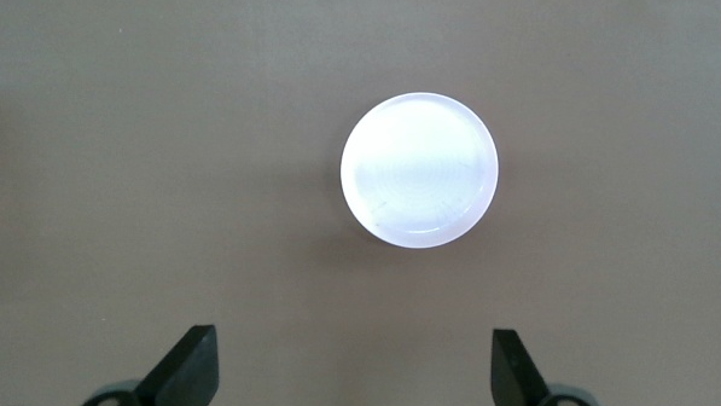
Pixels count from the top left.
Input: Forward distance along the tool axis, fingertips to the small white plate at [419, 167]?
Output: Around 405 mm to go.
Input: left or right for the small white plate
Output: Hmm, right.
